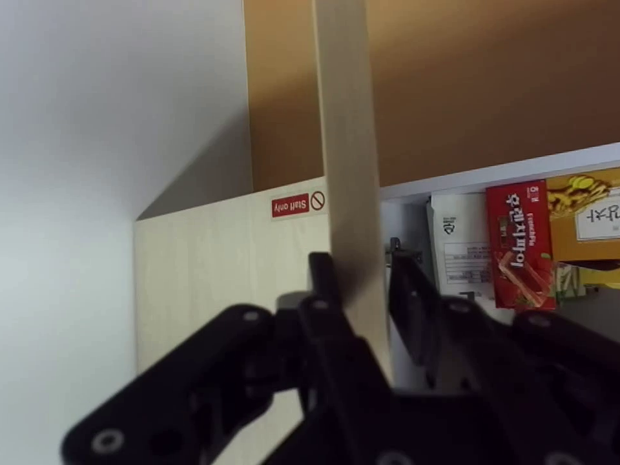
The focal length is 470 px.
(1) The closed beige door at 224,272: less than 40 centimeters from camera?
[A] No [B] Yes
Solution: [A]
(2) Pixel 444,167: less than 50 centimeters from camera?
[A] Yes [B] No
Solution: [B]
(3) Pixel 176,304: less than 200 centimeters from camera?
[A] Yes [B] No
Solution: [A]
(4) The red box at 518,241: less than 80 centimeters from camera?
[A] No [B] Yes
Solution: [B]
(5) Pixel 533,54: less than 40 centimeters from camera?
[A] Yes [B] No
Solution: [B]
